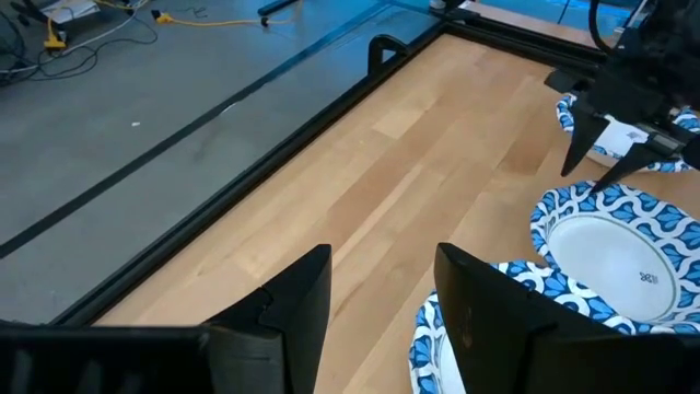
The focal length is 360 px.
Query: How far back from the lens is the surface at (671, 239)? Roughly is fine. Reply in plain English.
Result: 15 inches.
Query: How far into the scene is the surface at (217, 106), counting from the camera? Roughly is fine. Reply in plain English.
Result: The camera is 82 inches from the surface at (217, 106).
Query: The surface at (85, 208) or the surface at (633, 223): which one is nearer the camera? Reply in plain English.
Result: It looks like the surface at (633, 223) is nearer.
